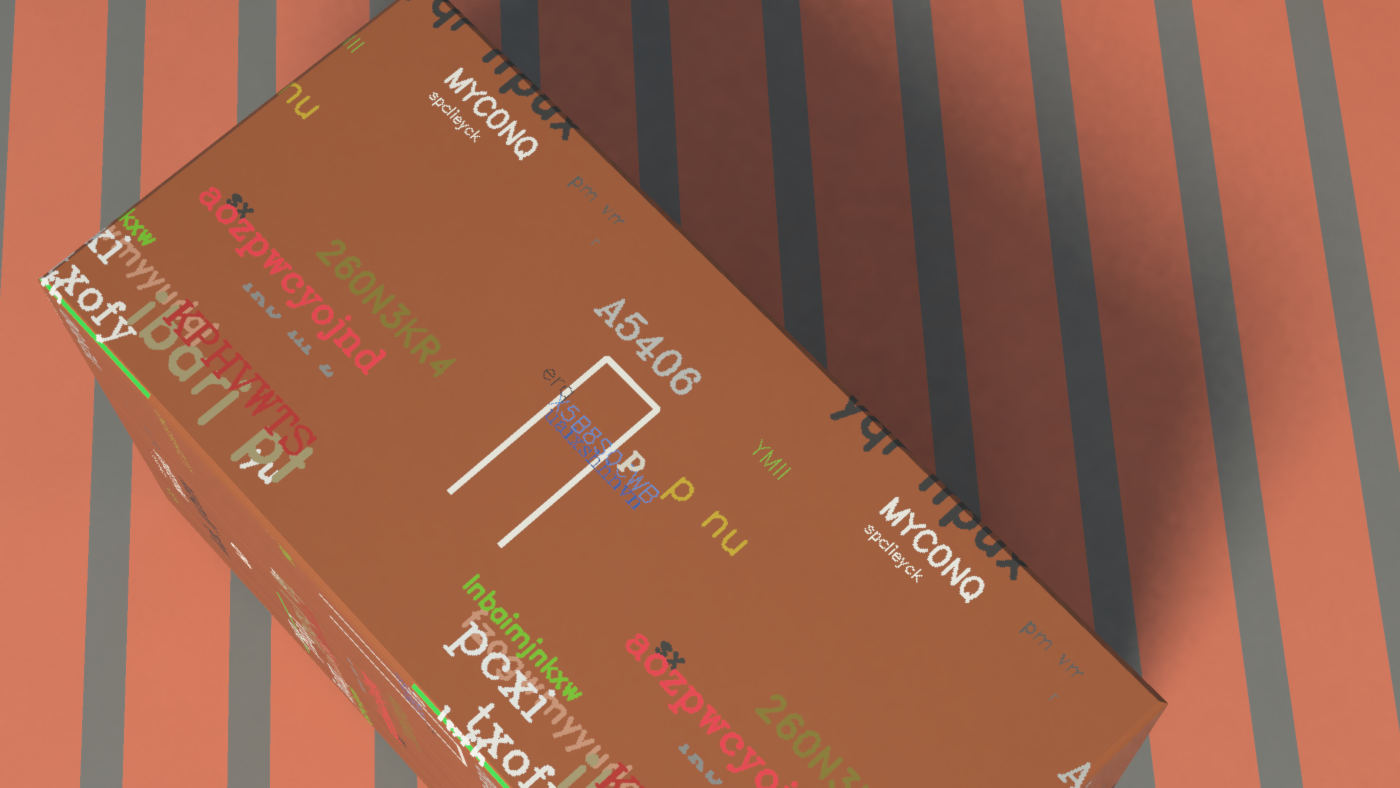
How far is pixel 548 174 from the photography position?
0.948 feet

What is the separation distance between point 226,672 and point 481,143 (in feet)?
0.308

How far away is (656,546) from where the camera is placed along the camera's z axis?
273 mm

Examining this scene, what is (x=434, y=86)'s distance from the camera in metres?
0.293

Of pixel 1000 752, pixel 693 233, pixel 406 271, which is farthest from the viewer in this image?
pixel 693 233

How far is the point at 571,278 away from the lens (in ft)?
0.932

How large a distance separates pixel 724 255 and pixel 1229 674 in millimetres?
92

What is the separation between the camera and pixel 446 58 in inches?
11.59

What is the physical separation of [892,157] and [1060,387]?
42 millimetres

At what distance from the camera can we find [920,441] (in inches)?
14.06

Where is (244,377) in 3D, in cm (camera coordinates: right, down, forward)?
(-5.0, -0.2, 28.0)

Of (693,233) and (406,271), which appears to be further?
(693,233)

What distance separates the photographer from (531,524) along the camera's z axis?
10.77 inches

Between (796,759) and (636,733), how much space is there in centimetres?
1.7

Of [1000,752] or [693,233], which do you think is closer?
[1000,752]

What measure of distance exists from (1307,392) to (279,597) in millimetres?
145

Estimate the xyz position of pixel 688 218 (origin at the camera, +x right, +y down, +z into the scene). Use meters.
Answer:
(-0.002, -0.025, 0.370)

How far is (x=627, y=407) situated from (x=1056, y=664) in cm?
5.3

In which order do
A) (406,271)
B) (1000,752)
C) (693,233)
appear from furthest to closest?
1. (693,233)
2. (406,271)
3. (1000,752)

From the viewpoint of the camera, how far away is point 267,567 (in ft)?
0.996

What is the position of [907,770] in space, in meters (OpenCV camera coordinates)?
(0.021, 0.039, 0.264)

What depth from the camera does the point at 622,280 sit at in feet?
0.932

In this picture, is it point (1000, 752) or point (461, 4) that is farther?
point (461, 4)
